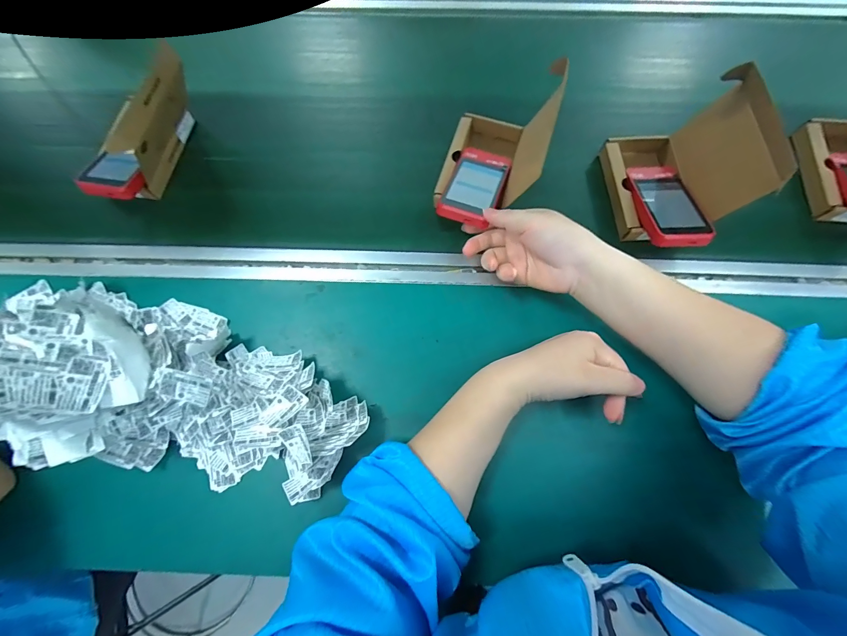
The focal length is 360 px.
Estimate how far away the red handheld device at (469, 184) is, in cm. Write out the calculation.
Endpoints: (486, 151), (461, 223)
Actual span ≈ 9.1 cm
Span in the image = sqrt((486 - 461)^2 + (223 - 151)^2) = 76 px
Distance from the camera = focal length * actual span / span in the image = 360 * 9.1 / 76 = 43.1 cm
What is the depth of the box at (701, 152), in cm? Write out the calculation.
Endpoints: (613, 216), (781, 120)
Actual span ≈ 21.9 cm
Span in the image = sqrt((781 - 613)^2 + (216 - 120)^2) = 193 px
Distance from the camera = focal length * actual span / span in the image = 360 * 21.9 / 193 = 40.8 cm
